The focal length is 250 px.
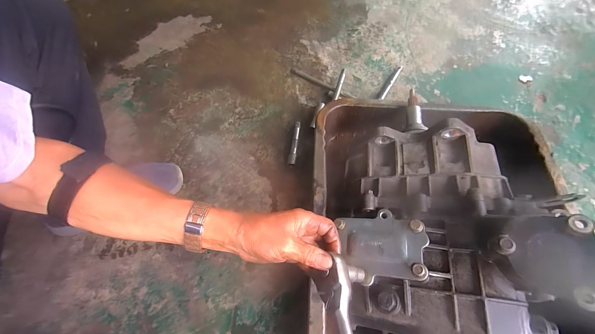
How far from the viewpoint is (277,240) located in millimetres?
267

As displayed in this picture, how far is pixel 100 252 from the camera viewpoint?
1.652 feet

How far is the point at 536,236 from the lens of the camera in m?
0.255

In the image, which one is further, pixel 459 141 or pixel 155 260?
pixel 155 260

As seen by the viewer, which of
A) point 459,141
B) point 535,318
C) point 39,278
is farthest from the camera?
point 39,278

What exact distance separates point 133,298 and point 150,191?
32.3cm

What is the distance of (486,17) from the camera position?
2.604 ft

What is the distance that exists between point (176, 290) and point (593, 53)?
4.048ft

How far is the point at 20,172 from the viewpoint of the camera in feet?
0.748

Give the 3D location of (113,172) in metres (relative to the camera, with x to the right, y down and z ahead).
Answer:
(-0.203, 0.006, 0.276)

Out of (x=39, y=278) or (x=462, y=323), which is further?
(x=39, y=278)

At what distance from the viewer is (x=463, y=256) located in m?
0.312

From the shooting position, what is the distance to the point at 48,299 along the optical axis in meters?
0.469

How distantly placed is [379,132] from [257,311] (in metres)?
0.382

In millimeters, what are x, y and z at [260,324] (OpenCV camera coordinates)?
(-65, 281, 445)

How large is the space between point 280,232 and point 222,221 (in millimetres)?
66

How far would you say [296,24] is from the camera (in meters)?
0.844

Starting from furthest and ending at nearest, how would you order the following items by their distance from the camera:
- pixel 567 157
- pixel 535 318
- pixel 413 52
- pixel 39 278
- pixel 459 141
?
pixel 413 52 > pixel 567 157 > pixel 39 278 > pixel 459 141 > pixel 535 318

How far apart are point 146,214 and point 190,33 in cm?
75.4

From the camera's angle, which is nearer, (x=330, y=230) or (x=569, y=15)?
(x=330, y=230)

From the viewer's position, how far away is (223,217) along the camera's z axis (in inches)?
11.06

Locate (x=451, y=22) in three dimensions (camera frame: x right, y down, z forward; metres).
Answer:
(0.498, -0.468, 0.811)

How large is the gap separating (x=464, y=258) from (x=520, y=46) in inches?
30.44
